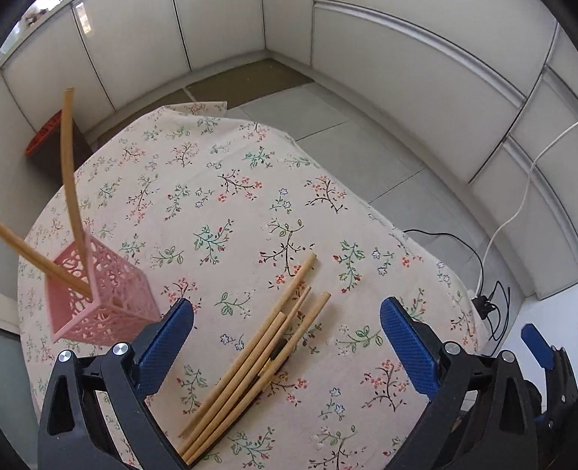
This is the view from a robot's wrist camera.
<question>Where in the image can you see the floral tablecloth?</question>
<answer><250, 201></answer>
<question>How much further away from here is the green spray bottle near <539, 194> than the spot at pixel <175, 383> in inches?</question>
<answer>I don't see the green spray bottle anywhere in the frame.</answer>
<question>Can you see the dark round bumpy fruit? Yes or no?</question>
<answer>no</answer>
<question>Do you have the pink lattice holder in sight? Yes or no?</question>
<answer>yes</answer>
